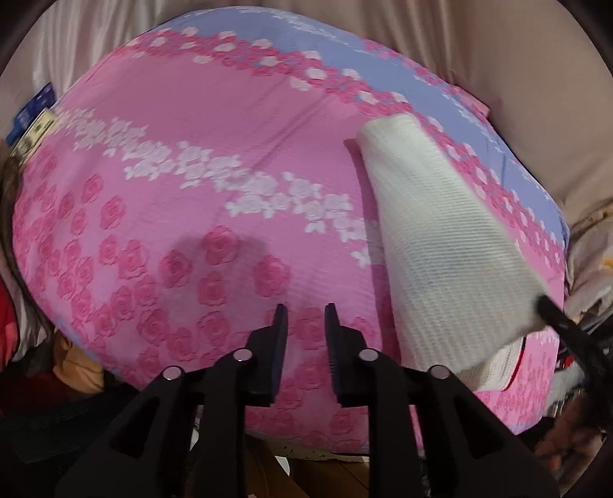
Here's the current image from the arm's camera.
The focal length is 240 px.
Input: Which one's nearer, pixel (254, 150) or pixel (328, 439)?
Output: pixel (328, 439)
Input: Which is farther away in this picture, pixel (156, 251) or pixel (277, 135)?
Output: pixel (277, 135)
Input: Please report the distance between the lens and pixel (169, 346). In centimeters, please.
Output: 16.0
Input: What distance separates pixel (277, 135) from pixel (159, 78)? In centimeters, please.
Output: 20.7
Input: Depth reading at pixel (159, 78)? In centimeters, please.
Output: 21.5
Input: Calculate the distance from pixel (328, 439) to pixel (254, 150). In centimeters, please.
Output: 29.9
